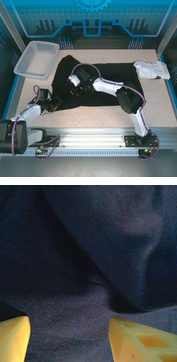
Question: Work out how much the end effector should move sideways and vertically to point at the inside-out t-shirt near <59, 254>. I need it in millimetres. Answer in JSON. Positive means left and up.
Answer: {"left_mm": 6, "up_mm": 40}

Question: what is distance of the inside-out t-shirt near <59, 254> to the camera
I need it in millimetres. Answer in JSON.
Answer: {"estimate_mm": 89}

